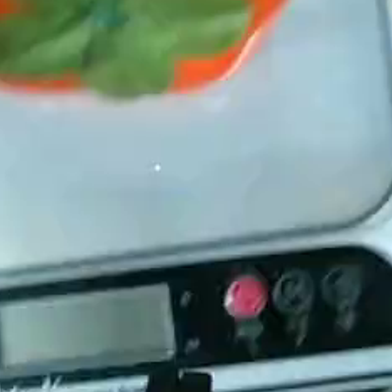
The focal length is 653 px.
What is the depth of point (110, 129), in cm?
18.0
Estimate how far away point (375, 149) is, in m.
0.183
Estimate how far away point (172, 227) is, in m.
0.182
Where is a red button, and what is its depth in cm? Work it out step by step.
Location: (248, 297)
Edges: (225, 297), (268, 297)
Span in pixels = 268 - 225 = 43 px
Physical span ≈ 1.3 cm
Depth = focal length × physical span / span in pixels = 653 × 1.3 / 43 = 19.7 cm
